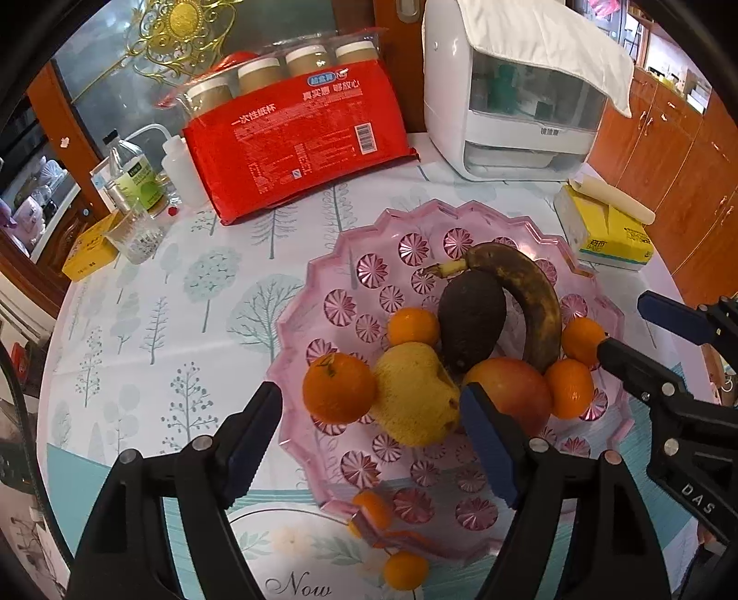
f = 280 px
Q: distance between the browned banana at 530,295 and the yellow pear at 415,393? 5.0 inches
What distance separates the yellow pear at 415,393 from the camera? 6.4 inches
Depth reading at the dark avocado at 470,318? 8.0 inches
